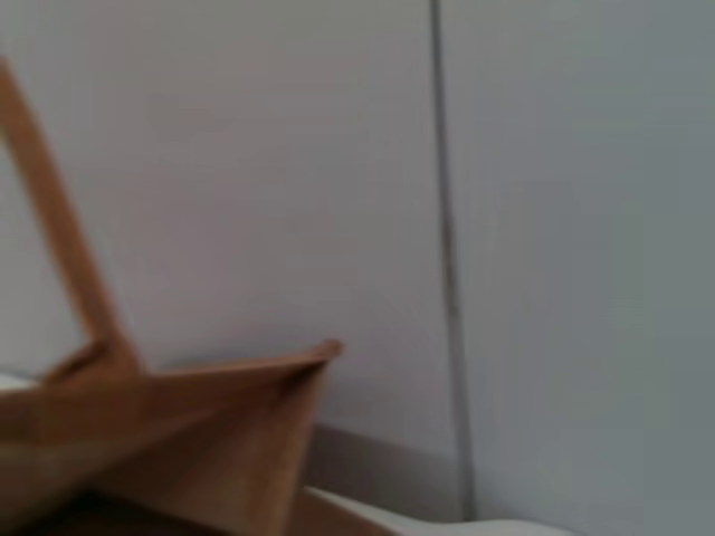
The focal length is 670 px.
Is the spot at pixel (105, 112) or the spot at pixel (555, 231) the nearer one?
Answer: the spot at pixel (555, 231)
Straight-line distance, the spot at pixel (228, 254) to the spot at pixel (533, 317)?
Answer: 181mm
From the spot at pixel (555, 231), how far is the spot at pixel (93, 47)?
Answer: 285mm
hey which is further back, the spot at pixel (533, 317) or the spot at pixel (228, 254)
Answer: the spot at pixel (228, 254)
